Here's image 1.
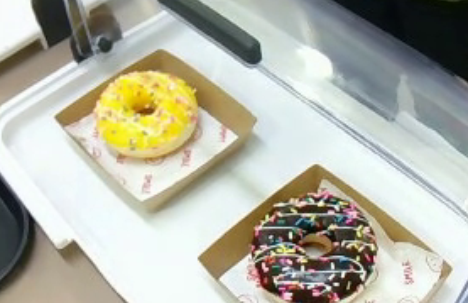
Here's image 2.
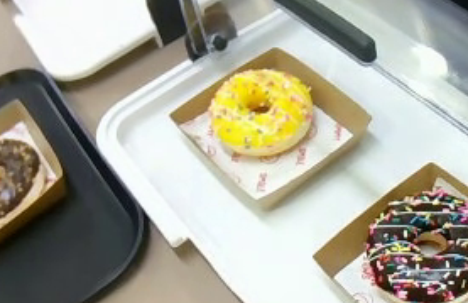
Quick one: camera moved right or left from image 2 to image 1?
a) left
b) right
b)
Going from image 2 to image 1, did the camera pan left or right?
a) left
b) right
b)
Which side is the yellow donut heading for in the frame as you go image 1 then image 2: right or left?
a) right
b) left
a)
